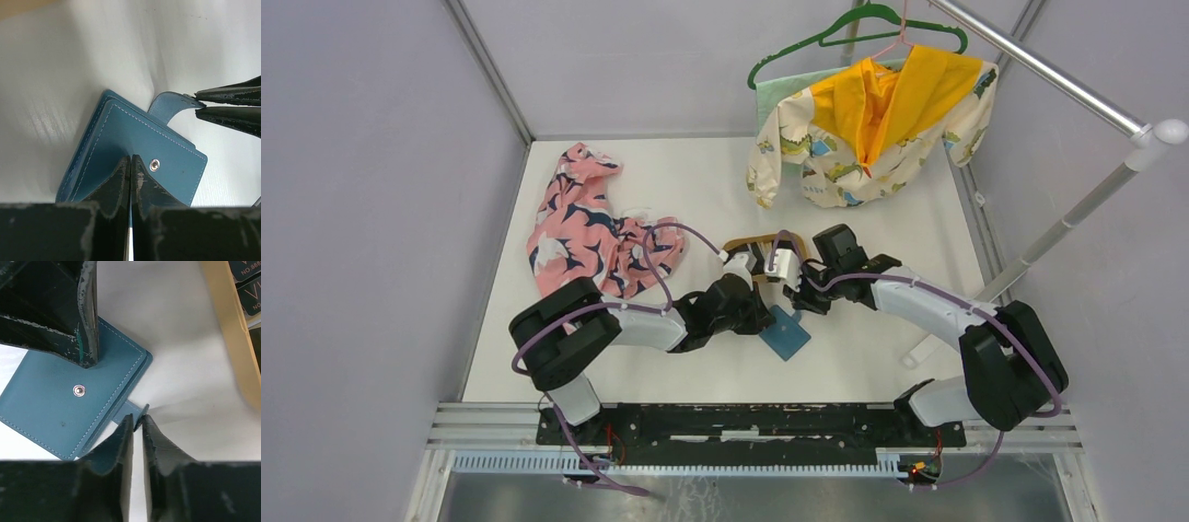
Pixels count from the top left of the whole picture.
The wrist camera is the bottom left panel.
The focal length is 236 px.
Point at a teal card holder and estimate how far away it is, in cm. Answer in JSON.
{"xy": [46, 413], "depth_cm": 17.3}
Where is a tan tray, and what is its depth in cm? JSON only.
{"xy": [236, 359], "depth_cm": 17.0}
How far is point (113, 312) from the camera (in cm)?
17.9
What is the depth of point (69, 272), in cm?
8.3
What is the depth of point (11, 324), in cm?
11.9
